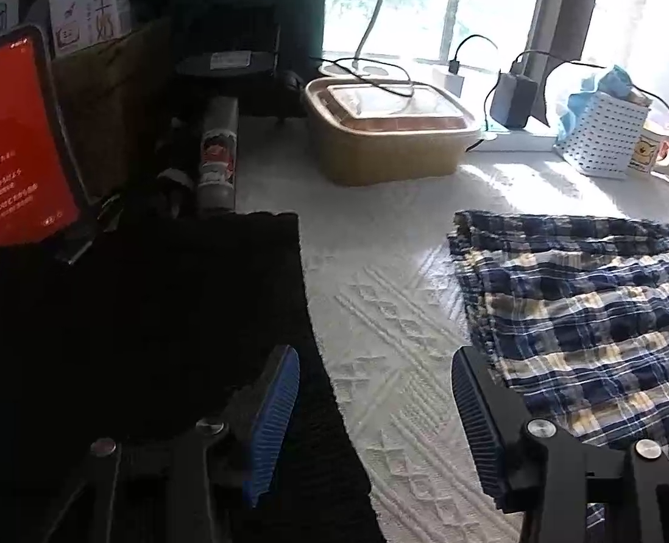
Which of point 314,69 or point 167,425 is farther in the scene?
point 314,69

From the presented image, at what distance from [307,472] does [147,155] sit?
278mm

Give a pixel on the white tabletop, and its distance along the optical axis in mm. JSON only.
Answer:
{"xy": [398, 333], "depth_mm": 213}

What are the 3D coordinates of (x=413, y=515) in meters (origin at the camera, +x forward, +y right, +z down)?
(0.138, 0.032, 0.109)

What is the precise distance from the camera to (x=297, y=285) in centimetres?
20.3

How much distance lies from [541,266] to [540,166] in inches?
9.06

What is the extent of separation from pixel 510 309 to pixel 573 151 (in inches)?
12.80

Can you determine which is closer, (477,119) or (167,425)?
(167,425)

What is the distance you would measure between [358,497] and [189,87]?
29.9 centimetres

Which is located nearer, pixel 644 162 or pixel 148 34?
pixel 148 34

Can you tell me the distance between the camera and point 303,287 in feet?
0.665

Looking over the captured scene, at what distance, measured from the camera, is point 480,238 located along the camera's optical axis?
24.9 cm

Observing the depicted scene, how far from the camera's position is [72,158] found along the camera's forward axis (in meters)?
0.220

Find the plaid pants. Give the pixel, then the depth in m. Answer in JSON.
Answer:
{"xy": [654, 321], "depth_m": 0.194}

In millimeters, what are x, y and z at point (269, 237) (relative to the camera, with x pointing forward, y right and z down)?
(219, -39, -20)

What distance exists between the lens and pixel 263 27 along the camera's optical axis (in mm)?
297

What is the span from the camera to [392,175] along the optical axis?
32.7cm

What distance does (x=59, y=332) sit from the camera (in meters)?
0.162

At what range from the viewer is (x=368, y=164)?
307mm
